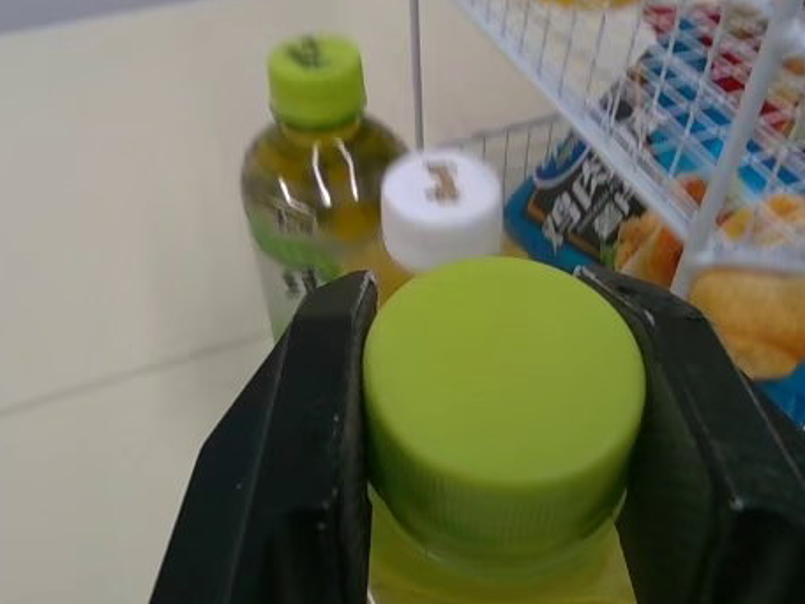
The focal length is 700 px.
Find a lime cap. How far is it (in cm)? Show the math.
Location: (315, 71)
Endpoints: (269, 85), (362, 77)
Apparent size = sqrt((362 - 269)^2 + (85 - 77)^2) = 93 px
Real size: about 2.9 cm
Depth = focal length * real size / apparent size = 700 * 2.9 / 93 = 21.8 cm
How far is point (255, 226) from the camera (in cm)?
24.0
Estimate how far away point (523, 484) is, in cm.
6.4
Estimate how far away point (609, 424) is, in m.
0.068
